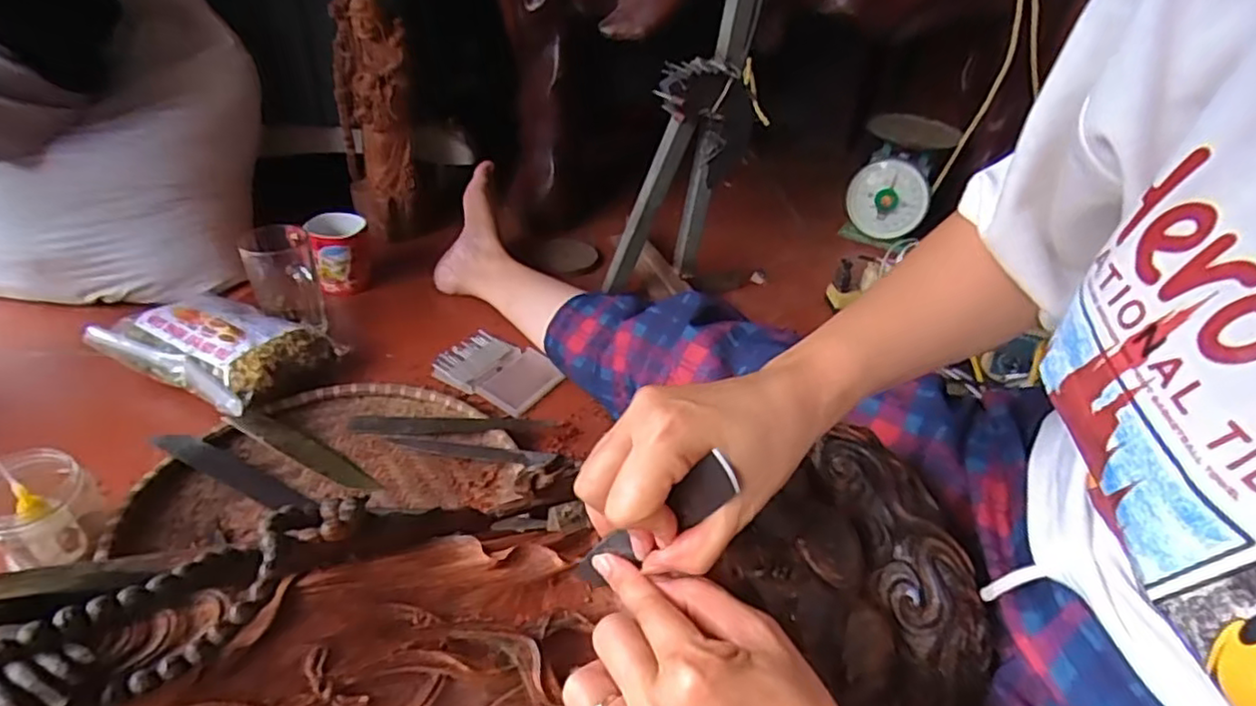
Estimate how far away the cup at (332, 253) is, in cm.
89.9
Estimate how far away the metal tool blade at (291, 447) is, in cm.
64.8
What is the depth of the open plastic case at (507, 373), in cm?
78.5
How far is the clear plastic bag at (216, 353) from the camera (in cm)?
72.7
